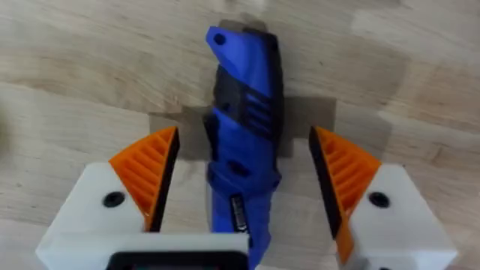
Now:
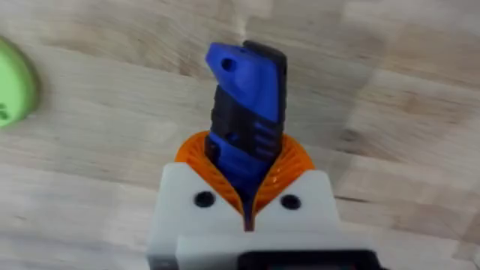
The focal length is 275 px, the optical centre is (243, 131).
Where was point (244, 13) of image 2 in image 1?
hidden
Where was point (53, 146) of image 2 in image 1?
[16, 195]
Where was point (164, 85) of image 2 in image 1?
[147, 129]
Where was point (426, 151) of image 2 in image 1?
[454, 209]
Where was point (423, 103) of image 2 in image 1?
[453, 156]
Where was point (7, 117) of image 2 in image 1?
out of view
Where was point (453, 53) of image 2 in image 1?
out of view
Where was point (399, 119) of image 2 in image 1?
[424, 173]
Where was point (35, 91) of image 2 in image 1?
out of view
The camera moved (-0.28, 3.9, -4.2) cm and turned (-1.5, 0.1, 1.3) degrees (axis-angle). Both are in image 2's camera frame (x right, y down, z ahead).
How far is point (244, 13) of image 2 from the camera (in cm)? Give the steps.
Same point in image 1: hidden, so can't triangulate
Depth by eye ≈ 23.6 cm
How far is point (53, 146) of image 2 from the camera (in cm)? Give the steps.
Same point in image 1: (16, 195)
Lens distortion: small
Without the rotation = (16, 195) rotated by (1.5, -0.1, -1.3) degrees = (18, 193)
Parallax in y = 193 - 146 = 47 px
Pixels from centre = 193 - 131 = 62 px
Depth = (focal length * move down - pixels from centre * move ahead) / parallax = (275 * 3.9 - 62 * (-4.2)) / 47 = (1072.5 - (-260.4)) / 47 = 1332.9 / 47 = 28.4 cm
